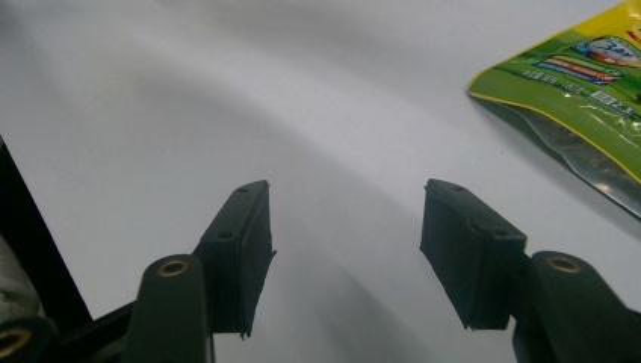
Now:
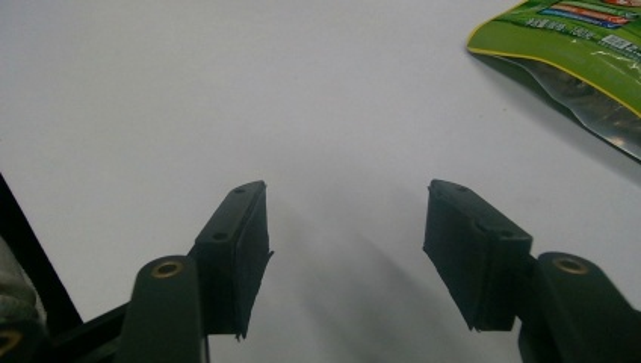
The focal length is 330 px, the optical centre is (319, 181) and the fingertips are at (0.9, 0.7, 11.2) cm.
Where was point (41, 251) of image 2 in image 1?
[55, 252]
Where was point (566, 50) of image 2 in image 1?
[558, 102]
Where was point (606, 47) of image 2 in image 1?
[595, 102]
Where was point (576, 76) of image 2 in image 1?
[567, 127]
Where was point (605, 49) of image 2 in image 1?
[593, 103]
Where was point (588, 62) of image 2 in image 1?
[578, 115]
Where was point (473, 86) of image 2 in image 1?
[474, 129]
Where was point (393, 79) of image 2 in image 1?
[399, 117]
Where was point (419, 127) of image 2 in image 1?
[422, 164]
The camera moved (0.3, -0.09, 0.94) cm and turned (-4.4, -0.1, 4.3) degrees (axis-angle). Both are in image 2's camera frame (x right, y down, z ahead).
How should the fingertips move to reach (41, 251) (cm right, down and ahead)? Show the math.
Match in image 1: (55, 252)
Lens distortion: small
Without the rotation = (55, 252) rotated by (4.4, 0.1, -4.3) degrees = (65, 245)
Parallax in x = 65 − 41 = 24 px
Pixels from centre = 65 − 319 = -254 px
Depth = (focal length × move right − pixels from centre × move ahead) / parallax = (330 × 0.3 − (-254) × 0.94) / 24 = (99 − (-238.76)) / 24 = 337.76 / 24 = 14.1 cm
Right of the camera ≈ -12.0 cm
Down from the camera ≈ 3.1 cm
Offset = (right, down, depth) − fingertips = (-12.0, 3.1, 14.1) − (0.9, 0.7, 11.2) = (-12.9, 2.4, 2.9) cm
If I closed now, would that point be between the fingertips? no
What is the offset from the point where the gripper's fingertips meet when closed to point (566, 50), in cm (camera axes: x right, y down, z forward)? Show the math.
Match in image 1: (558, 102)
Lens distortion: small
Without the rotation = (558, 102) rotated by (4.4, 0.1, -4.3) degrees = (557, 56)
Parallax in x = 557 − 566 = -9 px, too small to triangulate
Depth ≈ 14.6 cm
Right of the camera = (x − centre x) × depth / focal length = (566 − 319) × 14.6 / 330 = 10.9 cm
Down from the camera = (y − centre y) × depth / focal length = (50 − 181) × 14.6 / 330 = -5.8 cm
Offset = (right, down, depth) − fingertips = (10.9, -5.8, 14.6) − (0.9, 0.7, 11.2) = (10.0, -6.5, 3.4) cm
If I closed now, would that point be between the fingertips? no
